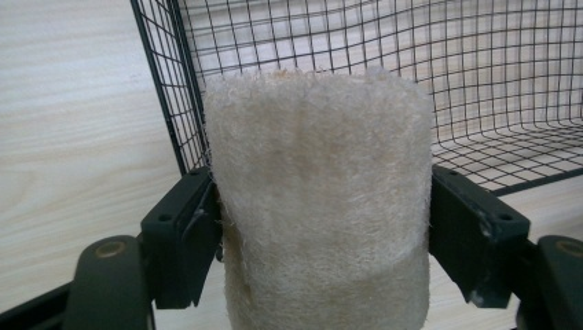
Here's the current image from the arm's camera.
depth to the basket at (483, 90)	0.239m.
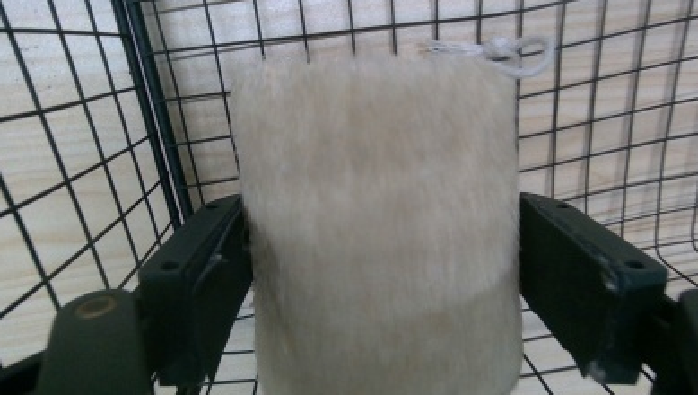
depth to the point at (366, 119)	0.068m.
